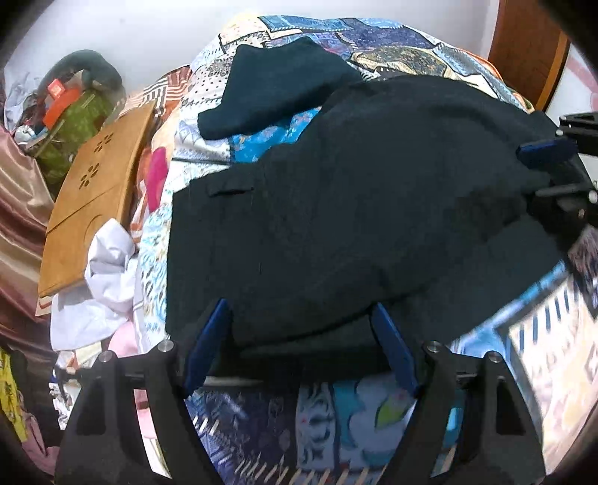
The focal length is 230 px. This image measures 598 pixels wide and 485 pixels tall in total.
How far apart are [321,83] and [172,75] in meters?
0.739

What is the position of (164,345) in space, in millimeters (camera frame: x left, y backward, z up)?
(51, -69, -39)

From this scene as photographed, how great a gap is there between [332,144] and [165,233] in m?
0.173

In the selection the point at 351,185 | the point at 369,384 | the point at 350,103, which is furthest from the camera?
the point at 350,103

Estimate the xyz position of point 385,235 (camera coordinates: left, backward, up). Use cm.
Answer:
(-4.7, -12.1, 0.3)

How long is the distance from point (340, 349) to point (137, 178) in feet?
1.548

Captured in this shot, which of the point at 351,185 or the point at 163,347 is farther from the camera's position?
the point at 351,185

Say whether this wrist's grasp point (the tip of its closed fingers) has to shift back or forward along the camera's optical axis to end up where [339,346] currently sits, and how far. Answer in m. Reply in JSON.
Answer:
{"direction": "back", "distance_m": 0.022}

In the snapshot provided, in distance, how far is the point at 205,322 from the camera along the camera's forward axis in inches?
3.42

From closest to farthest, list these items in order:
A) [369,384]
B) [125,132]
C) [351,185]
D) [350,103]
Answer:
[369,384] → [351,185] → [350,103] → [125,132]

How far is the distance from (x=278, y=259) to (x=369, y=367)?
87 mm

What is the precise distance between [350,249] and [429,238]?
0.149 feet

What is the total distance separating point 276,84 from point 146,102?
2.025ft

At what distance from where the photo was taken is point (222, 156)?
27.1 centimetres

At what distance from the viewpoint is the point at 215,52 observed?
0.429 metres

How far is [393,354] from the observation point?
77 millimetres

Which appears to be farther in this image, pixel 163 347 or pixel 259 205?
pixel 259 205

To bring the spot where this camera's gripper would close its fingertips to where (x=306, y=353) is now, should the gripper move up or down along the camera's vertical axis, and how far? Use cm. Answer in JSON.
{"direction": "down", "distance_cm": 2.7}

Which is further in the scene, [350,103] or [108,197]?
[108,197]

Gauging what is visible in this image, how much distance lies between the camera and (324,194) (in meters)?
0.156

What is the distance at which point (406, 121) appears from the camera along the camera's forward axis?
0.145 meters

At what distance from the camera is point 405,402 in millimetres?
83

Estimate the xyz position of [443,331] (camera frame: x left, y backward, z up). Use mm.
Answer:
(-72, -92, -45)

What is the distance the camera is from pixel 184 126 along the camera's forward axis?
0.256 m

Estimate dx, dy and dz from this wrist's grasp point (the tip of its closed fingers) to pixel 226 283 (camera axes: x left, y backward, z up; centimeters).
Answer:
(5.1, -2.2, 0.5)

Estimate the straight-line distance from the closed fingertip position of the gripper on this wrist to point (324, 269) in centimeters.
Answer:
2.4

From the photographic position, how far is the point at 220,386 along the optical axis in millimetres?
140
